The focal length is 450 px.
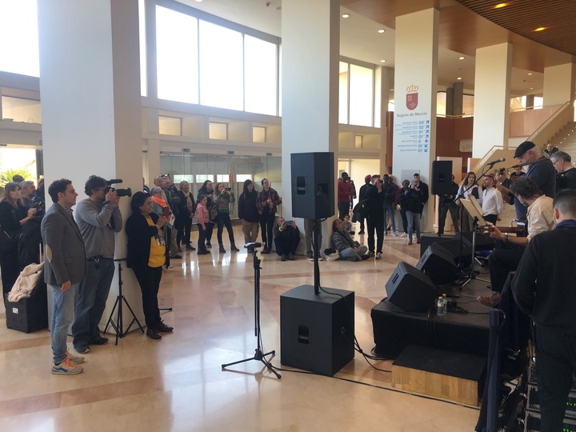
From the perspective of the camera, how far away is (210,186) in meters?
9.35

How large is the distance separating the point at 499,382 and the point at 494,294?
6.05 feet

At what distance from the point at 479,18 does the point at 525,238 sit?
8880 mm

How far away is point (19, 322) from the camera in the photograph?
4.77 metres

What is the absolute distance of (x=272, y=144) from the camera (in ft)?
50.0

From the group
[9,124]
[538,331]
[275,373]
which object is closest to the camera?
[538,331]

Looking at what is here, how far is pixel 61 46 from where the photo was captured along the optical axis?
4.62 metres

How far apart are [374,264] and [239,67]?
867 cm

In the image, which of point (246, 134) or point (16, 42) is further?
point (246, 134)

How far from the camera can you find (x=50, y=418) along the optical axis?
122 inches

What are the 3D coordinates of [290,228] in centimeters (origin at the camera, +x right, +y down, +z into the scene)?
(5, 24, 853)

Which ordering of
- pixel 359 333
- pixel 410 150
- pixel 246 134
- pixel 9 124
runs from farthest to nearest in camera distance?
pixel 246 134
pixel 410 150
pixel 9 124
pixel 359 333

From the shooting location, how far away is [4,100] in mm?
9273

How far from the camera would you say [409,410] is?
318cm

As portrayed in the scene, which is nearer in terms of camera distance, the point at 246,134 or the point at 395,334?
the point at 395,334

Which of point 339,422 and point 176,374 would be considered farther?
point 176,374

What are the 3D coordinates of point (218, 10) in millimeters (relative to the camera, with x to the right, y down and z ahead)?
(-1933, -5668, 12375)

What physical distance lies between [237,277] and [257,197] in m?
2.48

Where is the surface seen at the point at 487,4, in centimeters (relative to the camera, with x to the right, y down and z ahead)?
(466, -494, 1047)

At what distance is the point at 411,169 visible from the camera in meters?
10.7

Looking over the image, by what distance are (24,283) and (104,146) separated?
1743 mm

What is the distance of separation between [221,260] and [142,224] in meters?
3.97

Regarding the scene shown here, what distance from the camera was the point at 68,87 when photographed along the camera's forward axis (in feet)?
15.3
